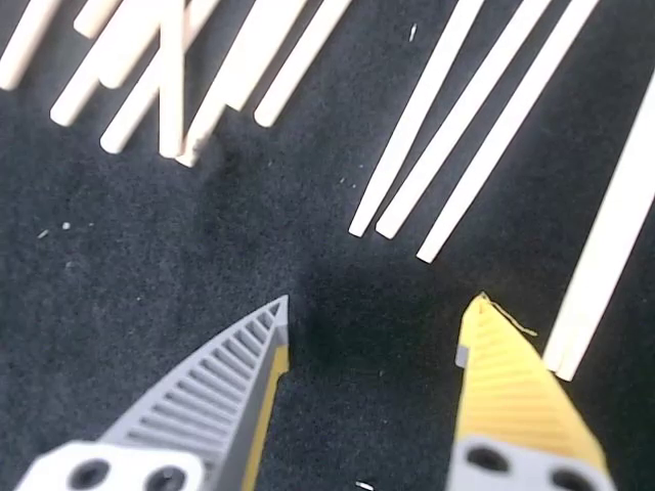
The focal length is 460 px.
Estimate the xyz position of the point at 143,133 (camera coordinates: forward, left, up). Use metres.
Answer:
(0.133, 0.049, 0.030)

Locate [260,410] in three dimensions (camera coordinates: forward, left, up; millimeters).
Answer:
(100, 12, -37)

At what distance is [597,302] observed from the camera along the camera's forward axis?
0.428 feet

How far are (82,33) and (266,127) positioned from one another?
5.5 centimetres

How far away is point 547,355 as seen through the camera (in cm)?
13.3

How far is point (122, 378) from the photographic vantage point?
0.141 m

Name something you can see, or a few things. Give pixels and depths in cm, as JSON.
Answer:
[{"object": "wooden chopsticks", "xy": [609, 239], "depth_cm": 12.9}]

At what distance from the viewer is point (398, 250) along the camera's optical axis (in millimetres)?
134

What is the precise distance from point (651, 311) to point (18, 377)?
188mm

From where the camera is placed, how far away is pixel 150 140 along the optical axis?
0.133m

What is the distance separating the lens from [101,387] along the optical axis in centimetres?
14.1

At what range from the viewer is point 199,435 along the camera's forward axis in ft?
0.269

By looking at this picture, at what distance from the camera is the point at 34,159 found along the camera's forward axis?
0.135 metres

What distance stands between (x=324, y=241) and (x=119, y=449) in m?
0.076

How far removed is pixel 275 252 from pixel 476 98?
0.070 meters
